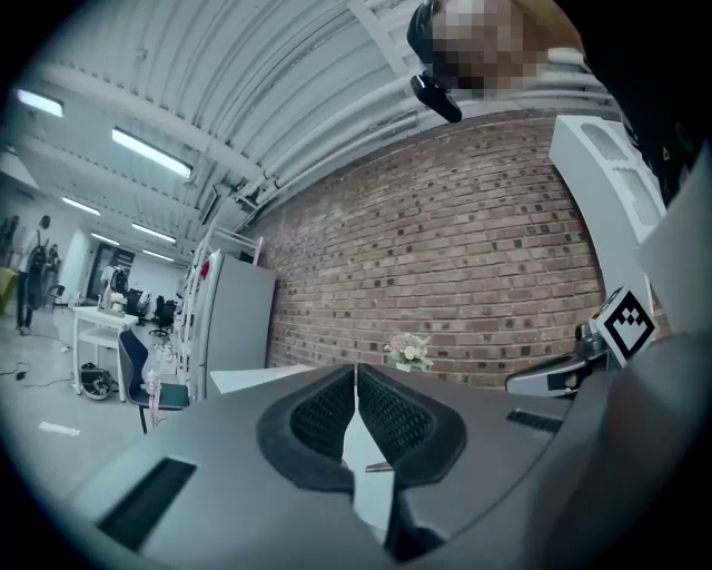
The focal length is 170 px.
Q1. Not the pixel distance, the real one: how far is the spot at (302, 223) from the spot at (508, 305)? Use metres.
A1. 1.728 metres

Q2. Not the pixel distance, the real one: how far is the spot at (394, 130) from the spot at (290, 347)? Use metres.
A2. 1.964 metres

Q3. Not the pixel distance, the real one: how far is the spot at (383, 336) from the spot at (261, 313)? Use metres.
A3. 1.065 metres

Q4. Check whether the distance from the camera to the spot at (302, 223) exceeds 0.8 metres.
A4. Yes

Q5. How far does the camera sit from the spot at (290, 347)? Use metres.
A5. 1.246 metres

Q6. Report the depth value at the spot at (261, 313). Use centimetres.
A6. 133.8 centimetres

